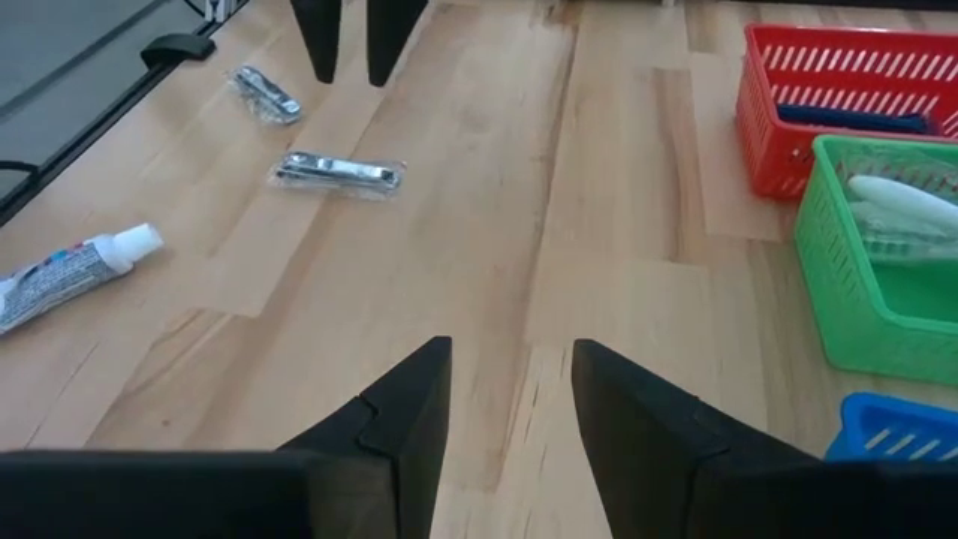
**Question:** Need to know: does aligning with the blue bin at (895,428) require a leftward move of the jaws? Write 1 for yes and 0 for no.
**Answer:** 0

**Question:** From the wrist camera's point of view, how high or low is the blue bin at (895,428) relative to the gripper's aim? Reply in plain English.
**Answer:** Move 5 centimeters down.

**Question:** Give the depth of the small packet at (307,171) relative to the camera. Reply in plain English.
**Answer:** 31 centimeters, roughly.

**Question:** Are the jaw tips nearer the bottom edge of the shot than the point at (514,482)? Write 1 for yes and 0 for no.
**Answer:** 0.

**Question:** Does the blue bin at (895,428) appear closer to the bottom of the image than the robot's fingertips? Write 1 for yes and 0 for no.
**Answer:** 1.

